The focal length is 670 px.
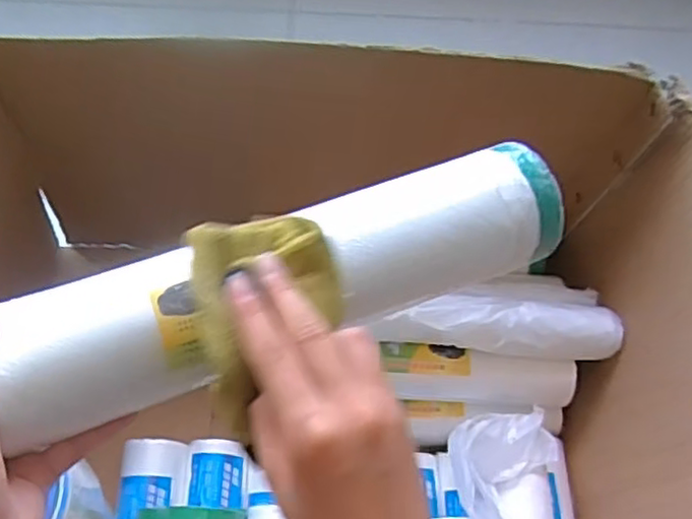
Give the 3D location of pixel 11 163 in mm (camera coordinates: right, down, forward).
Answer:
(-314, -91, 606)

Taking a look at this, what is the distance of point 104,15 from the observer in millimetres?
1026

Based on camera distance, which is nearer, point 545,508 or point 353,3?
point 545,508

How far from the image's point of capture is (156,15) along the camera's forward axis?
1038 mm

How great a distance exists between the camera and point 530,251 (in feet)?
1.284

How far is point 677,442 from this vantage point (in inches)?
22.76

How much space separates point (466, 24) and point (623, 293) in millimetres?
634

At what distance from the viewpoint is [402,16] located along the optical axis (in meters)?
1.131

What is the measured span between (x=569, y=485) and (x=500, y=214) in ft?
1.442

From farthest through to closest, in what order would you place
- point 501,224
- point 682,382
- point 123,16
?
point 123,16
point 682,382
point 501,224

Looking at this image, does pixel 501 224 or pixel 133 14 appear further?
pixel 133 14

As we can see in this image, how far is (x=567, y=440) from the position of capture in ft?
2.365

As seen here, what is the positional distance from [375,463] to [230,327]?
0.273 ft

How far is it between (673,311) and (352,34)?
0.644 metres

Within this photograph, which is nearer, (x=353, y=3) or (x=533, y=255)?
(x=533, y=255)

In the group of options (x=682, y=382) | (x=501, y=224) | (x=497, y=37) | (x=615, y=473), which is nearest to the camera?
(x=501, y=224)

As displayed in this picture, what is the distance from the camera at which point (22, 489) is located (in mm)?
291

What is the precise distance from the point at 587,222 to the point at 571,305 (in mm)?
95

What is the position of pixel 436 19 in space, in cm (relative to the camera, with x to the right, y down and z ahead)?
(14.2, -38.8, 113.8)

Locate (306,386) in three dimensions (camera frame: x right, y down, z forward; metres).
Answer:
(-0.016, 0.051, 0.269)

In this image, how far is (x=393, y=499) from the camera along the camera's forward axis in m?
0.275

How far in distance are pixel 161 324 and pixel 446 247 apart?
0.152 metres

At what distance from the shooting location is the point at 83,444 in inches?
12.57
